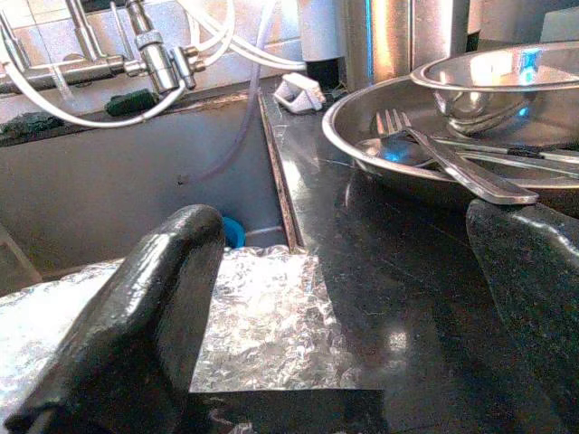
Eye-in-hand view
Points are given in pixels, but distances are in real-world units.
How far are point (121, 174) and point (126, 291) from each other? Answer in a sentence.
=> Measured point to point, point (121, 174) and point (126, 291) are 50.7 cm apart.
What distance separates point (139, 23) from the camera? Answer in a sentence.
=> Seen from the camera, point (139, 23) lies at a depth of 32.2 cm.
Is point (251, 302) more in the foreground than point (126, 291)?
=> nope
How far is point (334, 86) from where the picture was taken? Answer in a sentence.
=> The distance from the camera to point (334, 86) comes out to 39.8 cm.
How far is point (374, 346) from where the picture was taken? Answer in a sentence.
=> In camera coordinates, point (374, 346) has a depth of 11.0 cm.
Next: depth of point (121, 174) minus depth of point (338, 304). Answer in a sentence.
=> Depth-wise, point (121, 174) exceeds point (338, 304) by 38.9 cm.
